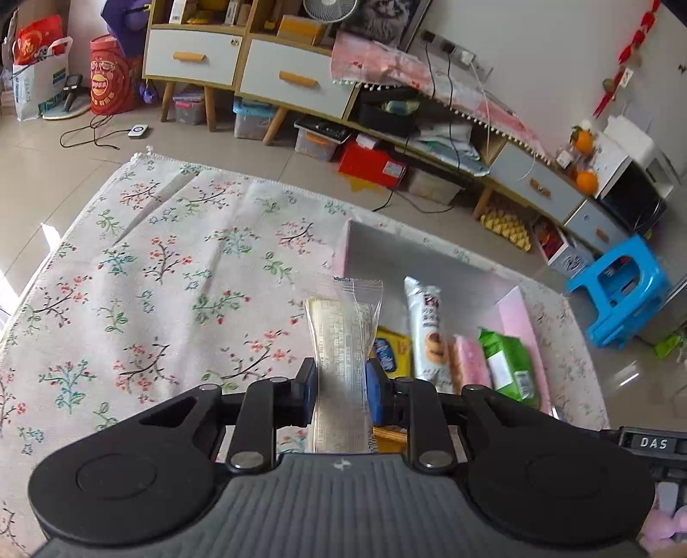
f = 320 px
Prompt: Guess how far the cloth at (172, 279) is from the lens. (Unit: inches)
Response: It's roughly 8.8 inches from the lens.

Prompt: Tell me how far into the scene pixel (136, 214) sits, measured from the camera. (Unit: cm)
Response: Approximately 24.2 centimeters.

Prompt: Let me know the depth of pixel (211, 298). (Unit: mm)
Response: 225 millimeters from the camera.

